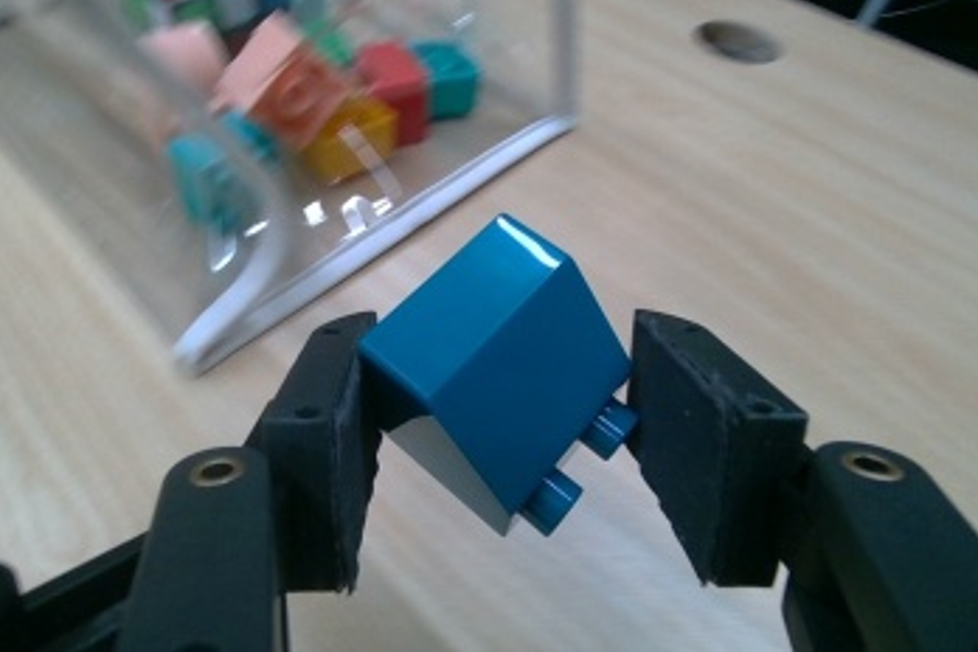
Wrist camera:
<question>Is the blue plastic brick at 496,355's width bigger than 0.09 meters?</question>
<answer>No.</answer>
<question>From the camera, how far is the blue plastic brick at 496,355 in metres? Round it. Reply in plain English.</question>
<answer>Its depth is about 0.08 meters.</answer>
